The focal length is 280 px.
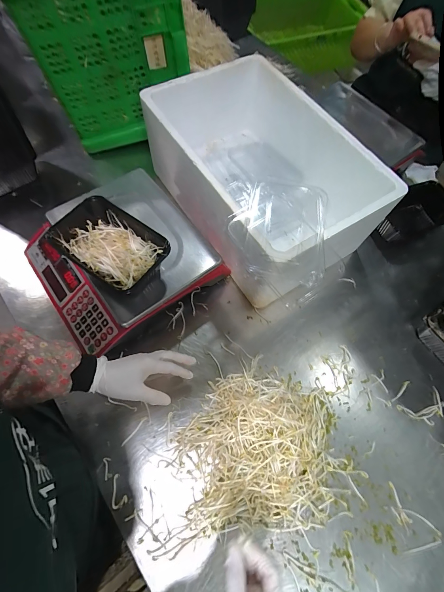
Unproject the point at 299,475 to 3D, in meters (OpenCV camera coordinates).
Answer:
(0.129, 0.300, 0.474)

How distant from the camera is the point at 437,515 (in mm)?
475

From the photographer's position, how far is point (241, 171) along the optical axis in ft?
2.50

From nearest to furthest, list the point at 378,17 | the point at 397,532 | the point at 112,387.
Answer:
the point at 112,387 → the point at 397,532 → the point at 378,17

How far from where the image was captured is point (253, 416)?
497mm

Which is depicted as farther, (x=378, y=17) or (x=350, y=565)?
(x=378, y=17)

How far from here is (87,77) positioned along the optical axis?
62.3cm

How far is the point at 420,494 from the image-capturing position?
0.49 metres

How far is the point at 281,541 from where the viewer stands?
45.2cm

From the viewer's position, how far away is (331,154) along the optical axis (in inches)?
23.85

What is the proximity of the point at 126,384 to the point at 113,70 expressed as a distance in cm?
67.5

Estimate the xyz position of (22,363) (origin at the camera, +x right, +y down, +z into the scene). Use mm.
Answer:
(-257, 88, 365)

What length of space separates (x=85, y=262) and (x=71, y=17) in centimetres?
48.1

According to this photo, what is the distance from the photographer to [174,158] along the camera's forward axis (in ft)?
2.02

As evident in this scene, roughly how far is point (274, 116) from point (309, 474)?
2.641 feet

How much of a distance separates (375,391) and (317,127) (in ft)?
1.83

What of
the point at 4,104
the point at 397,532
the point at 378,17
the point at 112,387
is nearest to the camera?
the point at 112,387

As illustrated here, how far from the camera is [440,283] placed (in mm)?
686

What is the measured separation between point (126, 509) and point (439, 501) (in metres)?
0.53

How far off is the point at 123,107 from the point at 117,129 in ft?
0.20

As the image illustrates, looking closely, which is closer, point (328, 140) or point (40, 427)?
point (40, 427)

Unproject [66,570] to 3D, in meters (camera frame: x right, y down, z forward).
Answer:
(-0.147, 0.259, 0.267)

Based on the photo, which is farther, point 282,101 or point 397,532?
point 282,101
